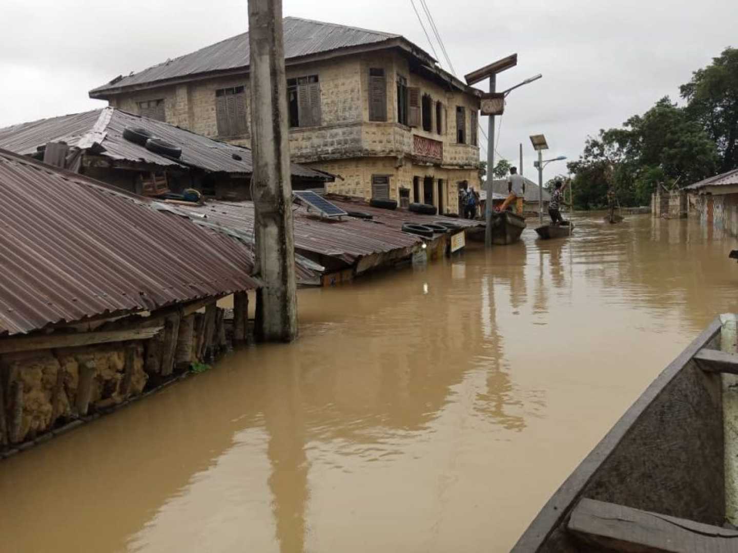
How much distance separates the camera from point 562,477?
4691 millimetres

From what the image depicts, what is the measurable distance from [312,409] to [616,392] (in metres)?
3.23

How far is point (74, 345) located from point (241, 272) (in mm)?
3045

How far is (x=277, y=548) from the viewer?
393 centimetres

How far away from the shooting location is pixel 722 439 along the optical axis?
4070mm

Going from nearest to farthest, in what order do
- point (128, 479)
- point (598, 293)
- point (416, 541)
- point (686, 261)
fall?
point (416, 541)
point (128, 479)
point (598, 293)
point (686, 261)

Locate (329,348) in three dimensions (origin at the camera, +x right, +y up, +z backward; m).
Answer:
(-0.58, -1.06, -9.16)

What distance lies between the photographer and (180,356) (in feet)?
25.4

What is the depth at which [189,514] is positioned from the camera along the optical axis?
14.3 feet

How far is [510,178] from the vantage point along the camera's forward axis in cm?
4206

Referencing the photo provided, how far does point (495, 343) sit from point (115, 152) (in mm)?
8917

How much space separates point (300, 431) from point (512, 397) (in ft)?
7.50

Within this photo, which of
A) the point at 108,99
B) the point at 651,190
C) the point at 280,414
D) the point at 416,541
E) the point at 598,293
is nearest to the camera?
the point at 416,541

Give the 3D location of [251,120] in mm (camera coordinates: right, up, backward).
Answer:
(-1702, 2268, -9094)

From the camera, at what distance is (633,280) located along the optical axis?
50.2 ft

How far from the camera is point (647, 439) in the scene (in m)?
3.04

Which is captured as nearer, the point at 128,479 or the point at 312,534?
the point at 312,534

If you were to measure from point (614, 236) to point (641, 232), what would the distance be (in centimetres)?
224

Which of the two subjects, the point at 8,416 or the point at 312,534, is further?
the point at 8,416

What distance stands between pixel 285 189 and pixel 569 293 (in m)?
7.42

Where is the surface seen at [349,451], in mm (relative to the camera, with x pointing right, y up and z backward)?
(-170, -1510, -5398)

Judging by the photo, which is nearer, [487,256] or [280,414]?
[280,414]

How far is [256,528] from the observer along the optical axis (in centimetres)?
416
